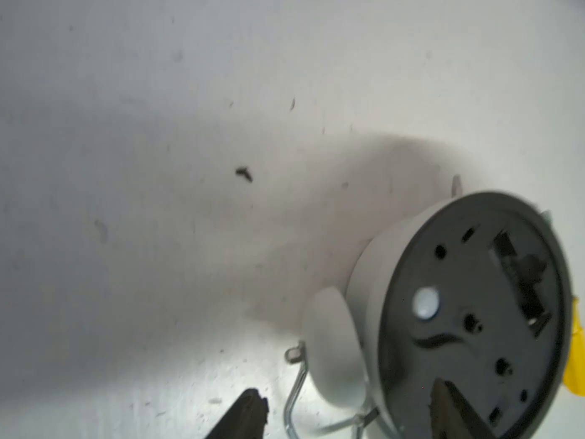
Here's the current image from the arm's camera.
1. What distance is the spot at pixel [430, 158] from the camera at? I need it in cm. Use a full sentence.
Relative to the camera, the spot at pixel [430, 158] sits at a depth of 18.2 cm.
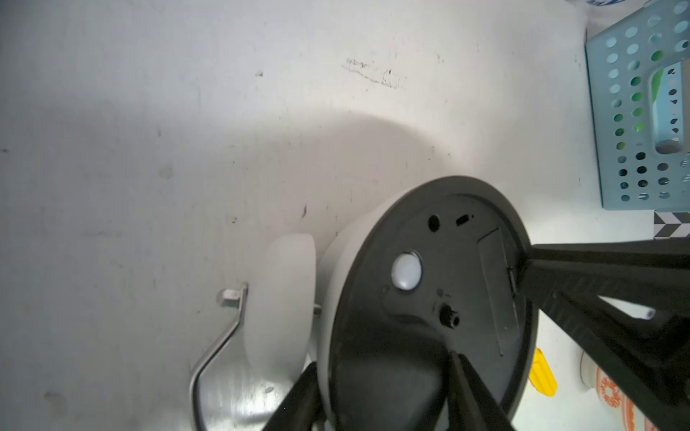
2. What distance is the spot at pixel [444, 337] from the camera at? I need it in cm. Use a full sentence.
Relative to the camera, the spot at pixel [444, 337] sits at a depth of 10.0 cm.
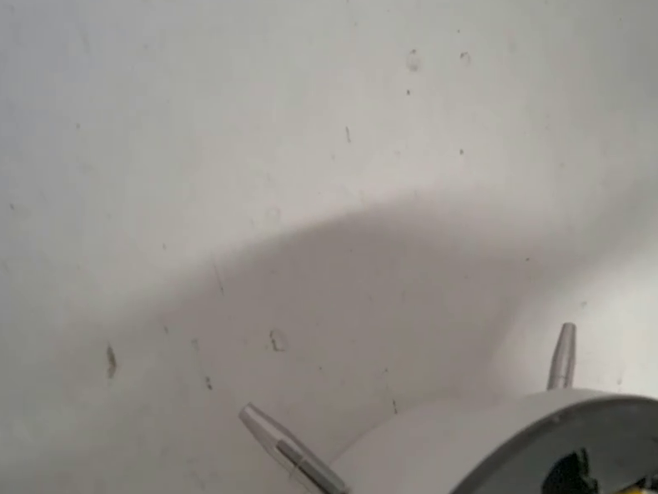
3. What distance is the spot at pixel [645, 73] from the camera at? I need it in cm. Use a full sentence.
Relative to the camera, the spot at pixel [645, 73] sits at a depth of 19.8 cm.
